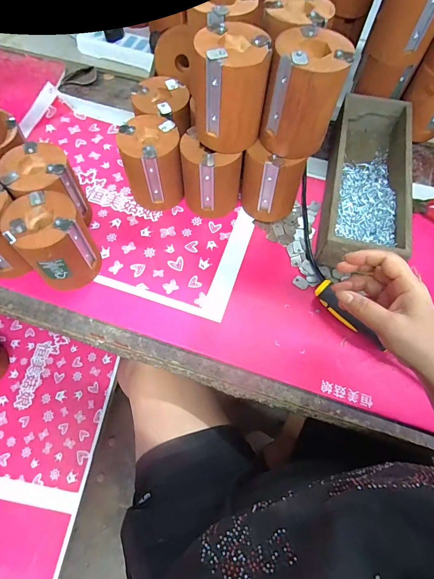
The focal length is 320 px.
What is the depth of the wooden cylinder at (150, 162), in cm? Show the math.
Opposite edges: (146, 114), (153, 211)
Actual size: about 13.3 cm
Size in pixels = sqrt((153 - 146)^2 + (211 - 114)^2) = 97 px
Depth = focal length * actual size / size in pixels = 320 * 13.3 / 97 = 43.9 cm
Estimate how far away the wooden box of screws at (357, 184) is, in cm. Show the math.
Opposite edges: (363, 95), (363, 249)
Actual size: about 22.4 cm
Size in pixels = 249 - 95 = 154 px
Depth = focal length * actual size / size in pixels = 320 * 22.4 / 154 = 46.5 cm
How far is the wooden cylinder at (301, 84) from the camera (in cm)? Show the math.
Opposite edges: (316, 27), (293, 160)
Actual size: about 14.9 cm
Size in pixels = sqrt((316 - 293)^2 + (160 - 27)^2) = 135 px
Depth = focal length * actual size / size in pixels = 320 * 14.9 / 135 = 35.3 cm
